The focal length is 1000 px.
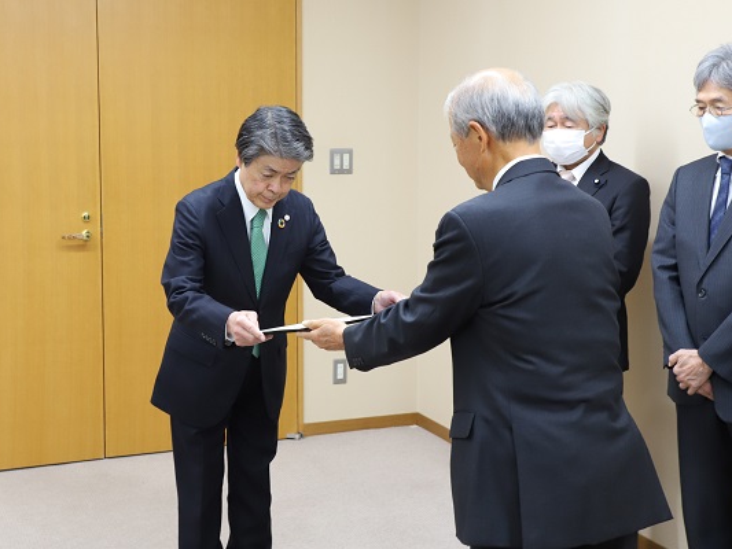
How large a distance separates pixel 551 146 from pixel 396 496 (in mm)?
1742

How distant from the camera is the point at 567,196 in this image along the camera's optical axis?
2061mm

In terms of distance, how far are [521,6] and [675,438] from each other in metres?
2.04

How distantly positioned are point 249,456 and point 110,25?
2.47m

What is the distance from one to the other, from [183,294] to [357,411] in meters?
2.79

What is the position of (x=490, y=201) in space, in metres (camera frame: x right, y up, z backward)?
(0.25, 0.15, -2.00)

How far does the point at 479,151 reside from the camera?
2.08 m

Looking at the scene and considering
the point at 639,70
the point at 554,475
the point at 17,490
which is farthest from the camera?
the point at 17,490

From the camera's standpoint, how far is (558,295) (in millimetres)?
1985

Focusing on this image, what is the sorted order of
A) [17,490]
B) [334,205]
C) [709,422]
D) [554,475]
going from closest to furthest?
[554,475]
[709,422]
[17,490]
[334,205]

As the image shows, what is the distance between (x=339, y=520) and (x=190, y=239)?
5.59ft

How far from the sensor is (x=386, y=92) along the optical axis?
5.30 m

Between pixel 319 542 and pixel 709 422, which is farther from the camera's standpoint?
pixel 319 542

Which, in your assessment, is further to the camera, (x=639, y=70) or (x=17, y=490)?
(x=17, y=490)

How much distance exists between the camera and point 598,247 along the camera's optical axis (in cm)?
206

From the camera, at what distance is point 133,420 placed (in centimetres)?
490

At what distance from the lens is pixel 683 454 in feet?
10.0

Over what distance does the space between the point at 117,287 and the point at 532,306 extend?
3.20m

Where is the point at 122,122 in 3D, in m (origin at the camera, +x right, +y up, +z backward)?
(-1.15, 0.72, -4.74)

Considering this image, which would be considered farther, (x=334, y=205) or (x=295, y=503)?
(x=334, y=205)

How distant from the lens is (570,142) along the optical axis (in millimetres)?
3480

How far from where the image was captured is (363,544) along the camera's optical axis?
382 cm

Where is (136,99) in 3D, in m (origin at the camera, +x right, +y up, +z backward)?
(-1.09, 0.83, -4.75)
